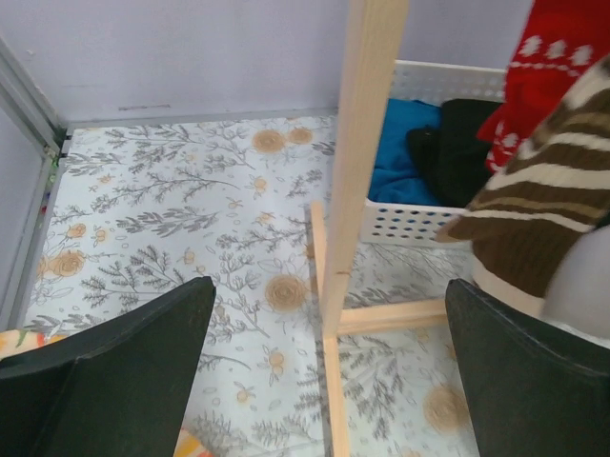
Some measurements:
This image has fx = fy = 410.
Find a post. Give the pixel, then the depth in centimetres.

x=362, y=143, 15.3 centimetres

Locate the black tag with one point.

I don't see any black tag in this image.

